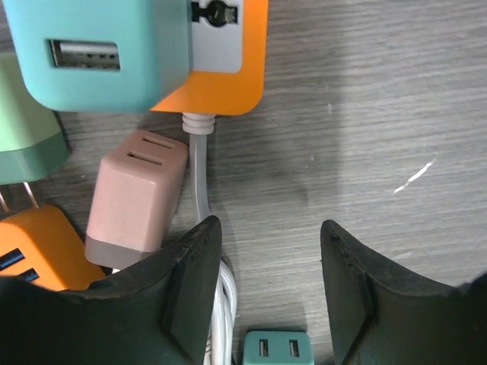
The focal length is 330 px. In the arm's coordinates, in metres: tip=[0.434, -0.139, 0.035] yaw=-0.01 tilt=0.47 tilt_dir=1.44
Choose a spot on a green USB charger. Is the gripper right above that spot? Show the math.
Green USB charger: pixel (9, 144)
Going straight down, the gripper lands at: (267, 207)
Offset right in the picture ≈ -0.093 m
Offset up in the picture ≈ 0.043 m
Picture right, in the arm's axes = (cos(yaw), sin(yaw)) = (cos(-0.01), sin(-0.01)) = (1.000, -0.010)
Picture up, in the arm's axes = (-sin(yaw), cos(yaw)) = (0.010, 1.000)
Move = offset right × picture right + offset up × picture up = -0.093 × (1.000, -0.010) + 0.043 × (0.010, 1.000) = (-0.093, 0.044) m
Target = tip + move = (0.434, -0.139) + (-0.093, 0.044) = (0.341, -0.095) m
Distance to move = √((-0.093)² + 0.044²) = 0.103 m
Lined up (within 0.02 m)? 0.103 ≥ 0.02, so no
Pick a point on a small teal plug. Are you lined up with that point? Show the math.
Small teal plug: pixel (273, 347)
Going straight down, the gripper lands at: (267, 207)
Offset right in the picture ≈ 0.002 m
Offset up in the picture ≈ -0.088 m
Picture right, in the arm's axes = (cos(yaw), sin(yaw)) = (cos(-0.01), sin(-0.01)) = (1.000, -0.010)
Picture up, in the arm's axes = (-sin(yaw), cos(yaw)) = (0.010, 1.000)
Move = offset right × picture right + offset up × picture up = 0.002 × (1.000, -0.010) + (-0.088) × (0.010, 1.000) = (0.001, -0.088) m
Target = tip + move = (0.434, -0.139) + (0.001, -0.088) = (0.435, -0.227) m
Distance to move = √(0.001² + (-0.088)²) = 0.088 m
Lined up (within 0.02 m)? 0.088 ≥ 0.02, so no
